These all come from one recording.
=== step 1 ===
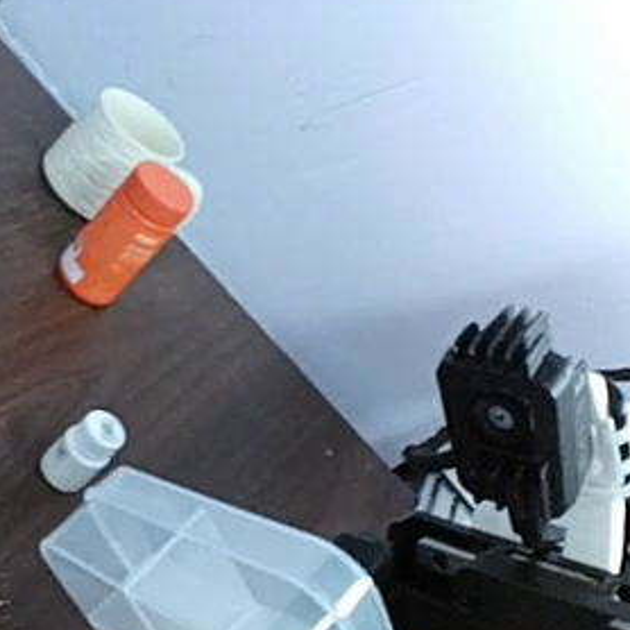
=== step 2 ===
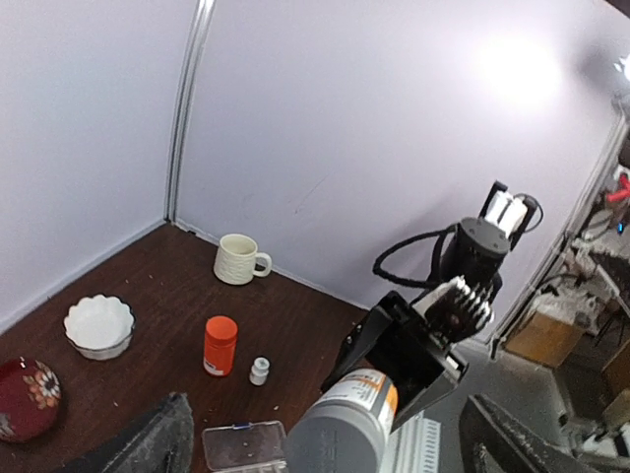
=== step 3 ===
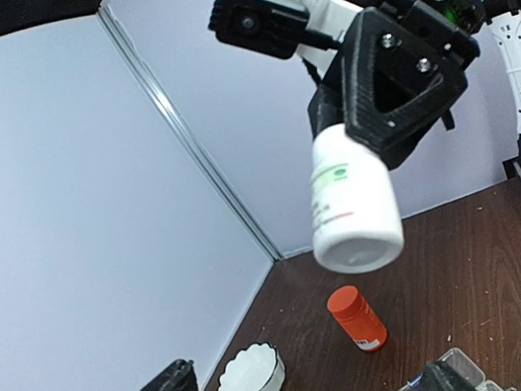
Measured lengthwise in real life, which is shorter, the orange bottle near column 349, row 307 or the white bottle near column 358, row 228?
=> The white bottle
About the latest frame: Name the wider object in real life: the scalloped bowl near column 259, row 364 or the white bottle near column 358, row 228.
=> The scalloped bowl
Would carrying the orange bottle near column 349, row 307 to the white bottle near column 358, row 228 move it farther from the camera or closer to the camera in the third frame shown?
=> Closer
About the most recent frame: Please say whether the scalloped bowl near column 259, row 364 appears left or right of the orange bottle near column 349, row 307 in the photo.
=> Left
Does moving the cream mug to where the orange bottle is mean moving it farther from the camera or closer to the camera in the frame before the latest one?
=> Closer
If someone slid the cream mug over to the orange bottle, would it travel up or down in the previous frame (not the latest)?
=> Down
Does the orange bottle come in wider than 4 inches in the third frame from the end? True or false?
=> False
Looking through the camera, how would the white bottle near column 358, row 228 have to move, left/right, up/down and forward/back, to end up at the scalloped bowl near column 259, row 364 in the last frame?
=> Left 4.2 inches, down 11.6 inches and forward 19.4 inches
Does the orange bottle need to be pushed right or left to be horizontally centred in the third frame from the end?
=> Right
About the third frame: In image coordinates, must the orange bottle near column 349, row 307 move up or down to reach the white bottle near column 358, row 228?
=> Up
